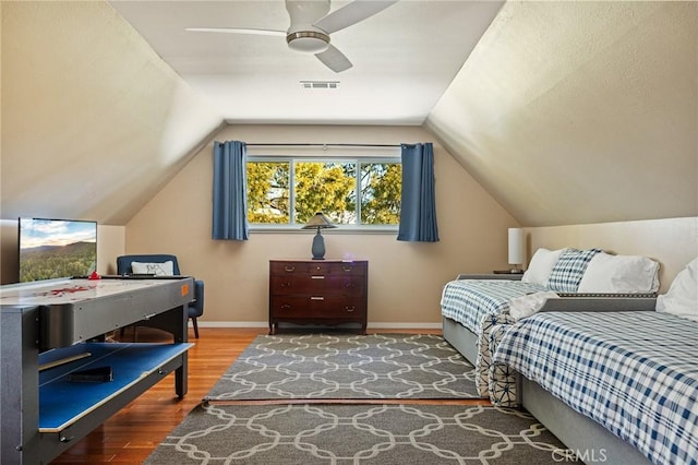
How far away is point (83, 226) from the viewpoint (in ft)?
13.4

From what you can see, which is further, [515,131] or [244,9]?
[515,131]

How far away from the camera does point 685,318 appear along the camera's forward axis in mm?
2652

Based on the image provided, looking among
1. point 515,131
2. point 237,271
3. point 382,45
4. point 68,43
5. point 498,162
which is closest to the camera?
point 68,43

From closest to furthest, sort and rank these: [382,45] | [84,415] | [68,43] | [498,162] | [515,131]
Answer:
1. [84,415]
2. [68,43]
3. [382,45]
4. [515,131]
5. [498,162]

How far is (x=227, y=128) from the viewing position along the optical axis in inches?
231

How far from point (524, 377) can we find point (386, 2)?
2.15 metres

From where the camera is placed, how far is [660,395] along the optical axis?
5.37ft

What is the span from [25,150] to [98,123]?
54 cm

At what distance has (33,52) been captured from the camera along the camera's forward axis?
8.64 feet

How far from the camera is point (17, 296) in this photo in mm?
2336

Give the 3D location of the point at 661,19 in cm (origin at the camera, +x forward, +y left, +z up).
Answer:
(211, -127, 87)

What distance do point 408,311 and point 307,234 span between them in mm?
1439

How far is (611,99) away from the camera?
2764mm

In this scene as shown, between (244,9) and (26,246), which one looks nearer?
(244,9)

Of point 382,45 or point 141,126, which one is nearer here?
point 382,45

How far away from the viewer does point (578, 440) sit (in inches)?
88.9

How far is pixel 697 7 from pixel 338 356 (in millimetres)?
3358

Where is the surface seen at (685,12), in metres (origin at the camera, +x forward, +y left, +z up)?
(2.01, -1.30, 0.85)

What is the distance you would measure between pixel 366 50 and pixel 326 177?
2643mm

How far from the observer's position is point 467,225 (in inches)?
231

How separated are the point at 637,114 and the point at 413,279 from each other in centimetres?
345

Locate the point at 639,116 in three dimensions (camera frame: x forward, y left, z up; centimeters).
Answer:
(269, -151, 60)
